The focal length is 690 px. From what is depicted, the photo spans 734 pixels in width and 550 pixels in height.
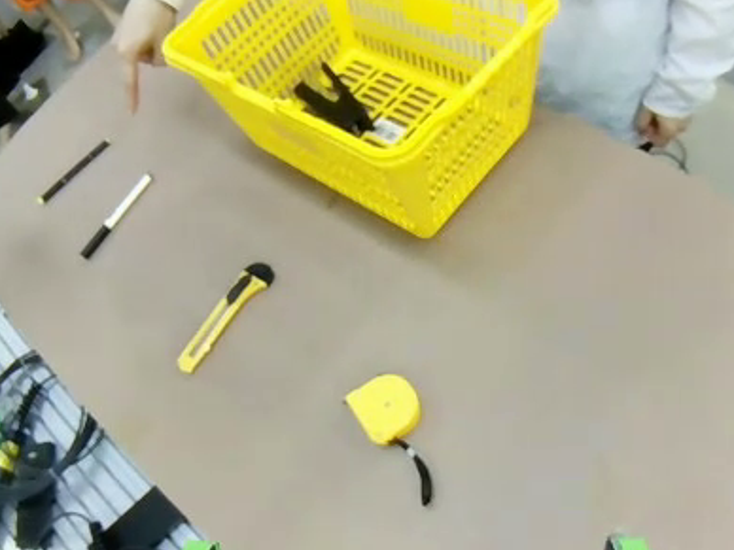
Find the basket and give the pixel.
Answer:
(436, 159)

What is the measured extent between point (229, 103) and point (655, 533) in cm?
59.6

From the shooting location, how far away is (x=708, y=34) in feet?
2.361

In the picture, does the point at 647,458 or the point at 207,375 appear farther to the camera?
the point at 207,375

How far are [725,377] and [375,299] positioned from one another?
0.352 meters

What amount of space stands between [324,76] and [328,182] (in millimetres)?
188

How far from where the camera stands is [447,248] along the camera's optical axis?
707 millimetres

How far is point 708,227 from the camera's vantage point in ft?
2.109

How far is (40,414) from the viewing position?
0.918 m

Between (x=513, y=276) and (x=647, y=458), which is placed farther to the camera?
(x=513, y=276)

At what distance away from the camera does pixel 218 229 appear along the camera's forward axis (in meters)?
0.799

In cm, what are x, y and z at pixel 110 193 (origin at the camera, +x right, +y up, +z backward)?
(-34.7, 11.5, -88.7)

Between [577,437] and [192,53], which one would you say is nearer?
[577,437]

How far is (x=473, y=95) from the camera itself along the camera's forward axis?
555 mm

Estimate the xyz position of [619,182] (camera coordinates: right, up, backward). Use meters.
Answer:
(0.266, 0.102, -0.694)

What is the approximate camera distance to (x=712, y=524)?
0.509 metres

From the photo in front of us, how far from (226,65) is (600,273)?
1.554 ft

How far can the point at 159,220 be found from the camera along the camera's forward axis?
0.835 metres
